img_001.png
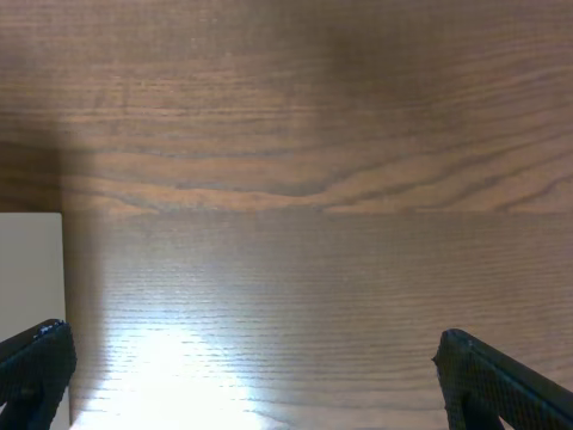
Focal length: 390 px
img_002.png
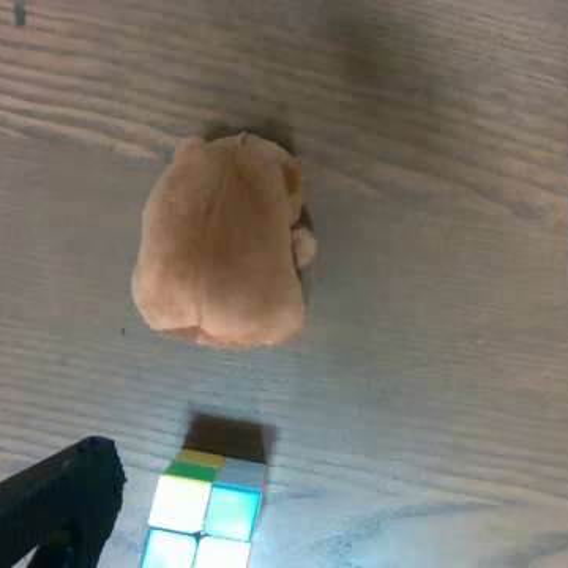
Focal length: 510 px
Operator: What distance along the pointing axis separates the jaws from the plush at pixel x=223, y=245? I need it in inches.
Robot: 5.5 in
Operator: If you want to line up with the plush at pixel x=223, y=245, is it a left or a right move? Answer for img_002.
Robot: Left
